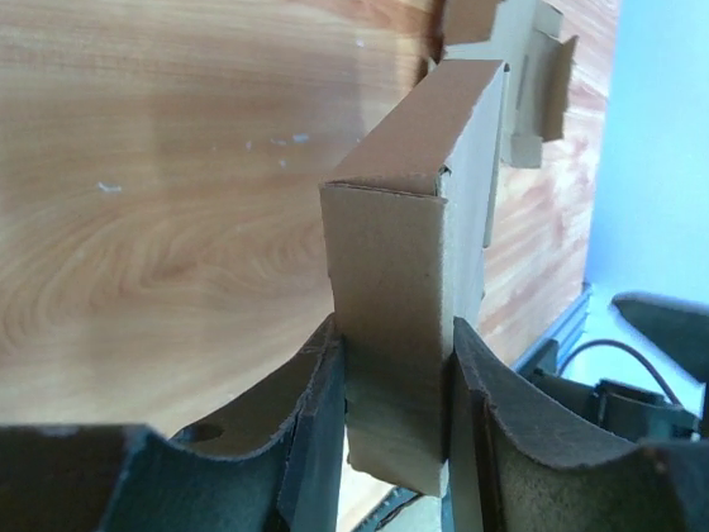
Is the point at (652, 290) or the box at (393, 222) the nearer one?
box at (393, 222)
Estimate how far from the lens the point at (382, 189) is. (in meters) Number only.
0.109
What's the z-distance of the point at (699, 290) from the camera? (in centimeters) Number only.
68.6
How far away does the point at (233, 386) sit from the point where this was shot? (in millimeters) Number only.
206
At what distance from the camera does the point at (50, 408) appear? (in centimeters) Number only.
15.1
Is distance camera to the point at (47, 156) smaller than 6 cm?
No
